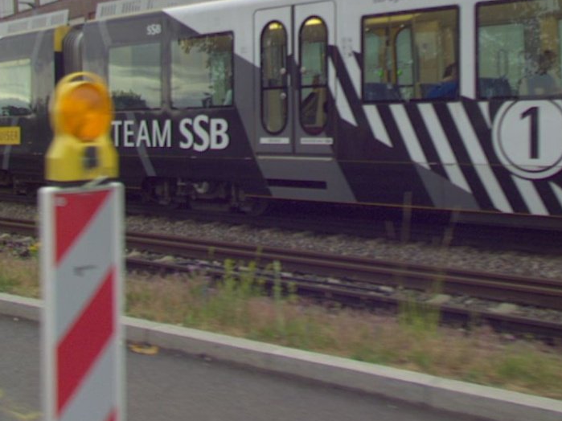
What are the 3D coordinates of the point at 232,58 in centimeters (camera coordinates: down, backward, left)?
(-225, -1203, 73)

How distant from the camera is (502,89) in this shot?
30.6 ft

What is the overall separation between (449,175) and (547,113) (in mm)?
1370

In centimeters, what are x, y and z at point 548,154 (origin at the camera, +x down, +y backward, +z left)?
(-62, -903, -302)

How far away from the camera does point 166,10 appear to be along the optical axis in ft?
42.4

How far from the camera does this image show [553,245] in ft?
31.1

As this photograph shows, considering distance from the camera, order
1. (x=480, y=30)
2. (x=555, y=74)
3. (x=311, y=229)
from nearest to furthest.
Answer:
(x=480, y=30), (x=555, y=74), (x=311, y=229)

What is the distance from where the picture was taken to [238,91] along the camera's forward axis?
1437cm

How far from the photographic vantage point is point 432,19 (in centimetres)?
1228

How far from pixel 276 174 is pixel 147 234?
250cm

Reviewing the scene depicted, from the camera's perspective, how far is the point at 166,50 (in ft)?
52.0

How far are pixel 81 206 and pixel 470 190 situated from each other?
7.87 m

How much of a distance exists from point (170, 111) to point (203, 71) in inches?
45.2

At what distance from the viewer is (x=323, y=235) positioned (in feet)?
33.9

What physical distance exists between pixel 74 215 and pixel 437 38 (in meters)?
6.24

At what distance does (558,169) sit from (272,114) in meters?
4.90

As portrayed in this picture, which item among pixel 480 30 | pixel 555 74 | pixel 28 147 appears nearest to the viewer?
pixel 480 30

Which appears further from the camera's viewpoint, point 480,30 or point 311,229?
point 311,229

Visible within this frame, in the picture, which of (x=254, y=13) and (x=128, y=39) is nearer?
(x=254, y=13)

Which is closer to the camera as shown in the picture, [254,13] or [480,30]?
[480,30]

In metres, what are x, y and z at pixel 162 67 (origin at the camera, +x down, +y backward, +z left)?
(-2.82, -16.03, 2.40)

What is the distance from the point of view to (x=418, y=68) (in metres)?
12.5

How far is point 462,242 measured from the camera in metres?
9.99
